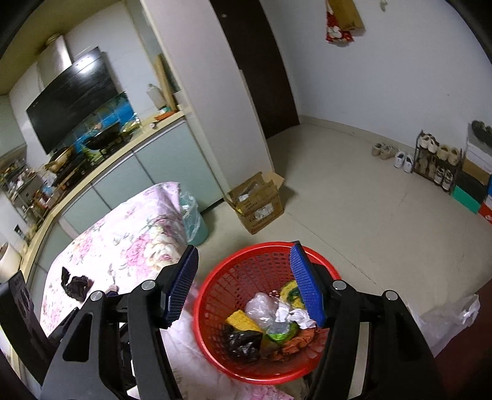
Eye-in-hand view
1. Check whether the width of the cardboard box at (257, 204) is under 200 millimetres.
No.
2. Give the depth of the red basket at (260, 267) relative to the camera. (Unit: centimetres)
29.9 centimetres, roughly.
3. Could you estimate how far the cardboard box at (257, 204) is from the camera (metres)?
Depth: 1.064 metres.
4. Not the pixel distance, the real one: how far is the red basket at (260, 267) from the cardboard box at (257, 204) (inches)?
roughly 30.4 inches
